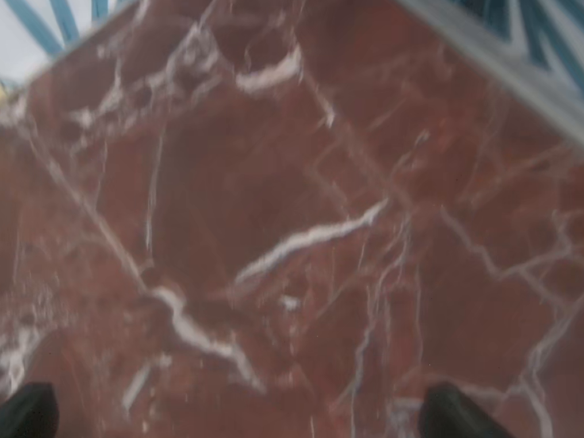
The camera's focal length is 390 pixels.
the point at column 265, row 158 or the point at column 484, row 357 nearer camera: The point at column 484, row 357
camera range to the point at column 135, row 293: 0.313 m
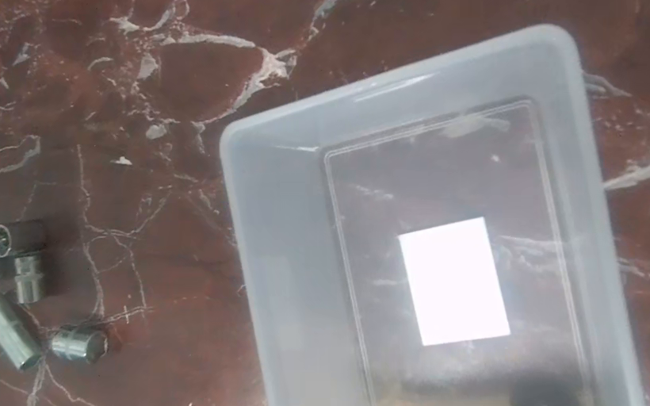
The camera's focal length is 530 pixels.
the point at column 533, row 53 or the point at column 252, row 76 nearer camera: The point at column 533, row 53
camera range to the point at column 527, row 372: 0.219 m
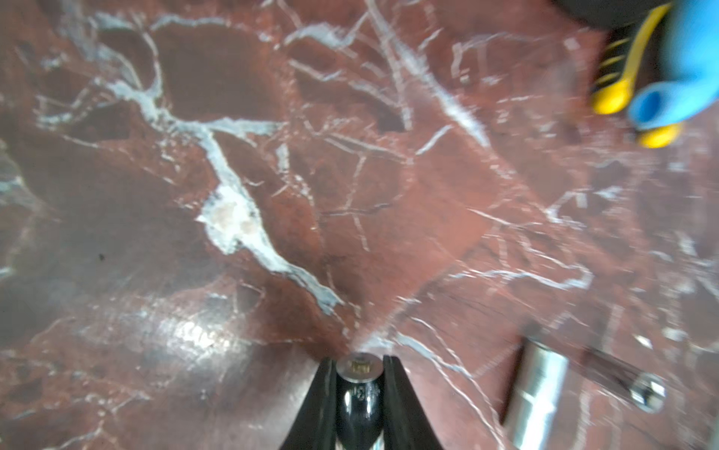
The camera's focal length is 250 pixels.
the point at column 433, row 19 or the point at column 535, row 340 nearer camera: The point at column 433, row 19
camera range to the point at column 466, row 148: 0.125 m
